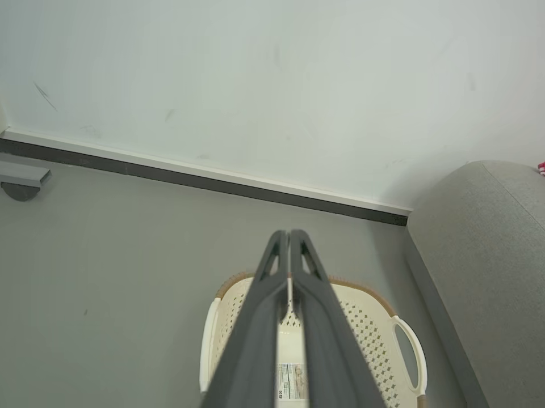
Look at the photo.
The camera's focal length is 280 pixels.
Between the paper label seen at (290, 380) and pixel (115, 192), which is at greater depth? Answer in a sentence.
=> Of the paper label seen at (290, 380) and pixel (115, 192), the one with the larger depth is pixel (115, 192).
